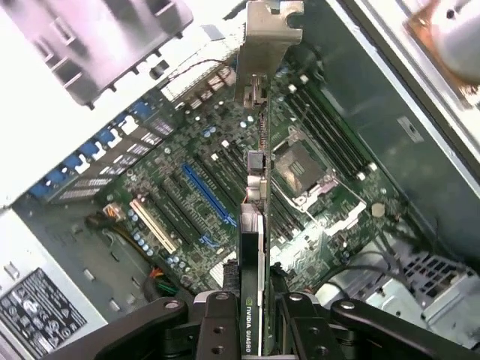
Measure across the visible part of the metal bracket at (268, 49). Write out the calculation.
Actual size ≈ 4.3 cm
Opposite edges: (260, 104), (275, 13)
Size in the image = √((275 - 260)² + (104 - 13)²) = 92 px
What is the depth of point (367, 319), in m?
0.090
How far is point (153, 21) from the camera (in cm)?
40.8
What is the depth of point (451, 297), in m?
0.330
